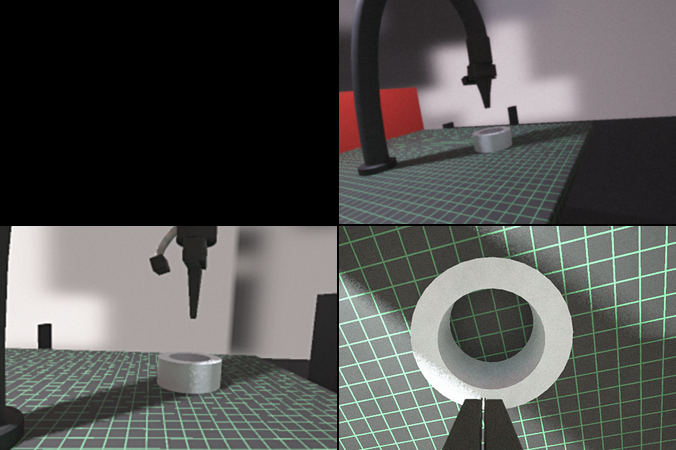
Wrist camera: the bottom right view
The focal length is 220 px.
To grasp the roll of tape at x=498, y=376, the jaws have to slide right.
Only counting the approach direction, the roll of tape at x=498, y=376 is forward of the fingertip plane by 3.5in.
